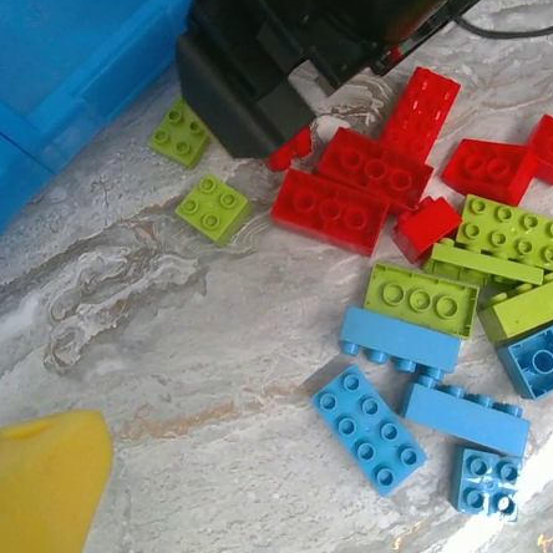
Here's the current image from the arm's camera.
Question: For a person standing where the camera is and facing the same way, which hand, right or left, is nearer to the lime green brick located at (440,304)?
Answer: right

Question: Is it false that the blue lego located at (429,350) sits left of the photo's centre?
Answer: yes

